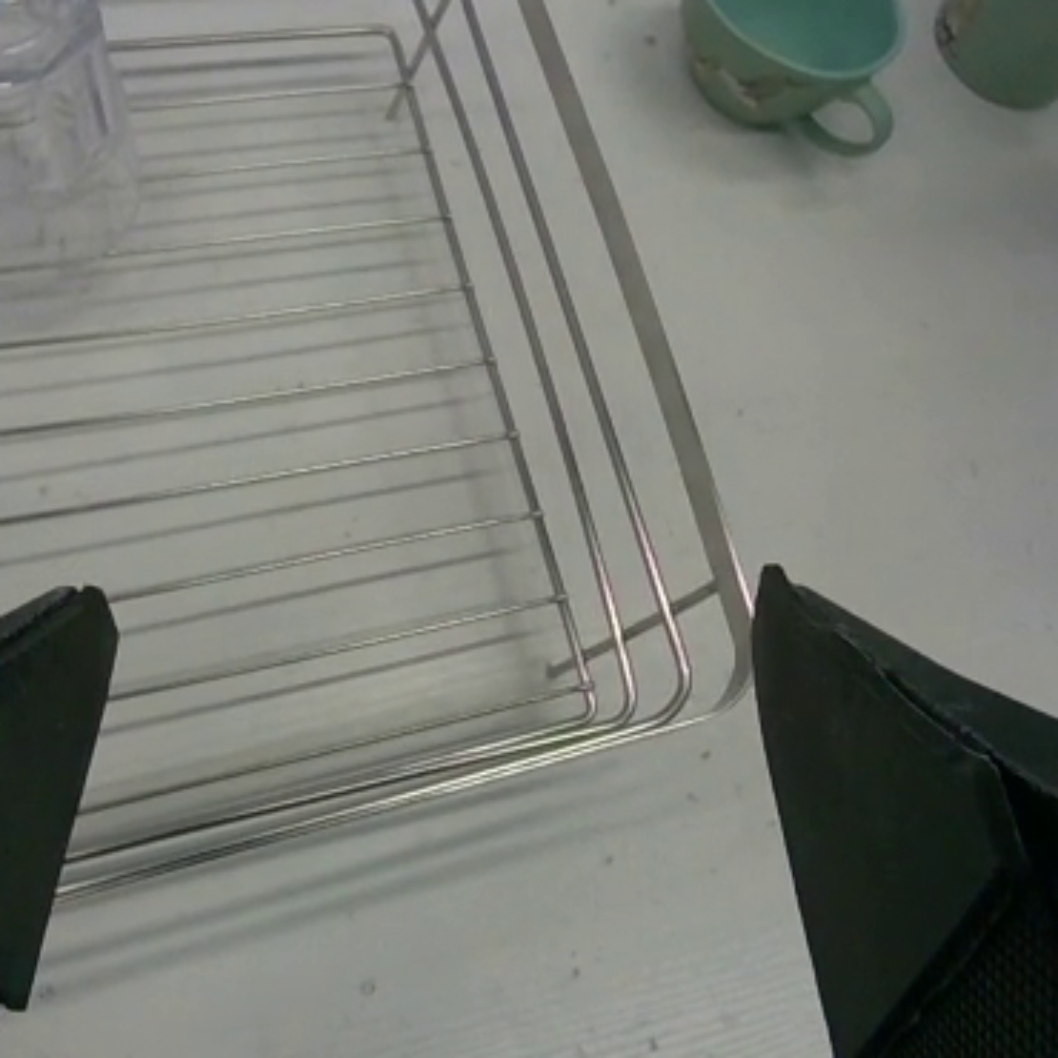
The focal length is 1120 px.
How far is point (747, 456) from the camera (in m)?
0.43
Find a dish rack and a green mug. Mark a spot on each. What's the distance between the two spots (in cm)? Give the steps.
Dish rack: pixel (358, 430), depth ~ 39.9 cm
Green mug: pixel (790, 12), depth ~ 48.2 cm
Offset across the image ~ 25.7 cm
Depth offset = 48.2 - 39.9 = 8.3 cm
Total distance = sqrt(offset across the image**2 + depth offset**2) = sqrt(25.7**2 + 8.3**2) = 27.0 cm
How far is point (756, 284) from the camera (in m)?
0.46
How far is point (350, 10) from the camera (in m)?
0.47
